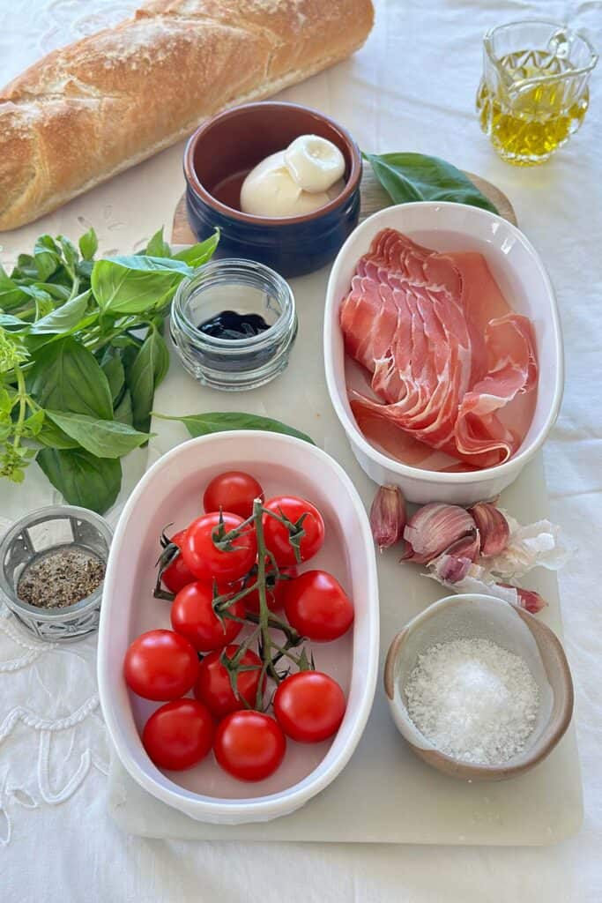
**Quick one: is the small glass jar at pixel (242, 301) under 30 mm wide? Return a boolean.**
False

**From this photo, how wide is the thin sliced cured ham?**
Around 103 mm

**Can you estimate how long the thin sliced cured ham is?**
Around 146 mm

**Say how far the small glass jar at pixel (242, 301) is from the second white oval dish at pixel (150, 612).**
Around 202 mm

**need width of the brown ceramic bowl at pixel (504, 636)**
Around 92 mm

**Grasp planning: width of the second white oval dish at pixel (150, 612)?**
Around 139 mm

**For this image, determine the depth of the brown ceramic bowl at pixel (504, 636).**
Around 699 mm

